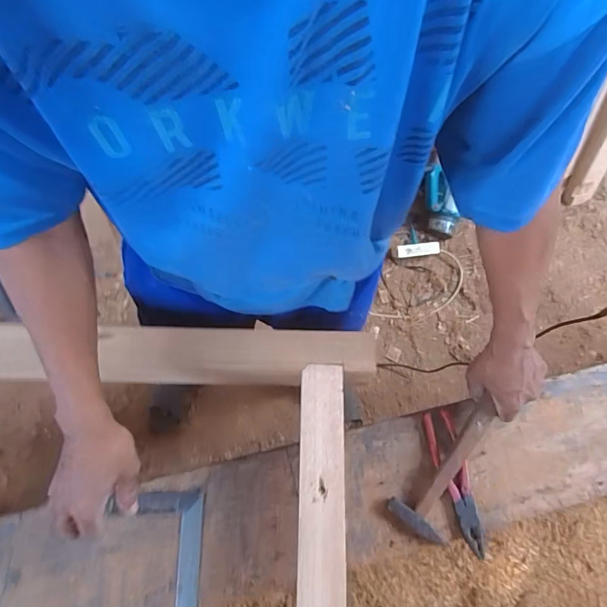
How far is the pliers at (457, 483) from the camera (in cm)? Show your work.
Opposite edges: (430, 412), (480, 560)
Real size across the line of sight ≈ 22.5 cm
Size in the image = √((480 - 430)² + (560 - 412)²) = 156 px
Focal length ≈ 430 px
Distance = focal length · real size / size in the image = 430 · 22.5 / 156 = 62.0 cm
